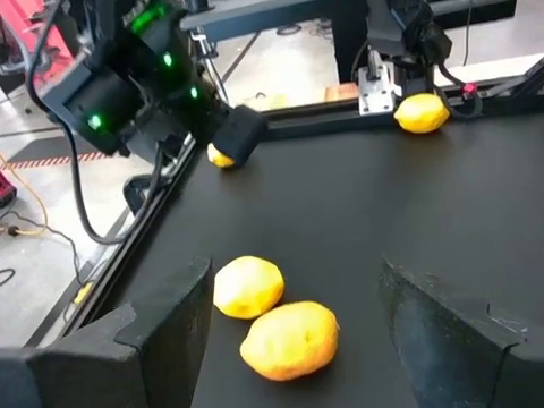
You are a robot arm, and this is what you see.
Question: What distance along the pointing axis separates the jaws from the yellow fruit at (x=289, y=346)?
A) 123 millimeters
B) 202 millimeters
C) 549 millimeters
D) 333 millimeters
Answer: A

Question: Determine, in the wrist camera frame, whether the TCP must shift up or down to point straight at the yellow fruit at (x=289, y=346).
A) down
B) up
Answer: A

